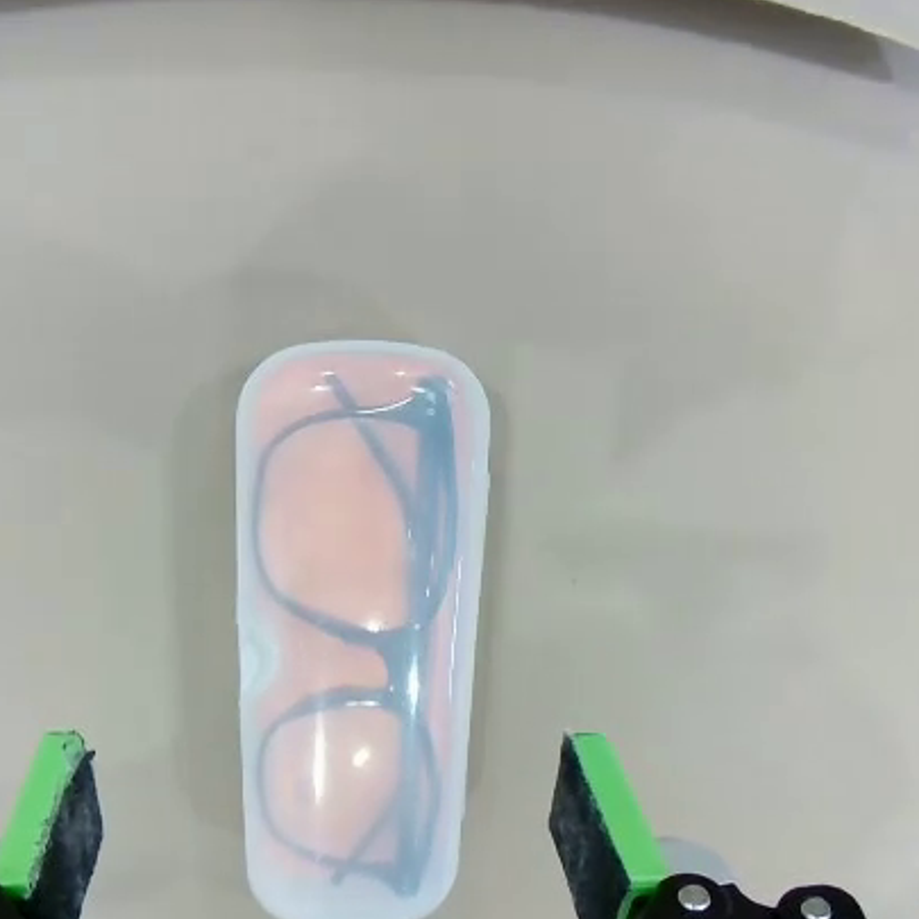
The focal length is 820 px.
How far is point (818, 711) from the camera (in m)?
0.253
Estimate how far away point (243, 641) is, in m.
0.222
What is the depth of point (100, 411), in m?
0.202
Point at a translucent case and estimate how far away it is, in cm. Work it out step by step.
Location: (359, 434)
Edges: (239, 637), (473, 637)
Size in the image = 473 − 239 = 234 px
True size ≈ 6.5 cm
Distance from the camera = focal length × true size / size in the image = 820 × 6.5 / 234 = 22.8 cm
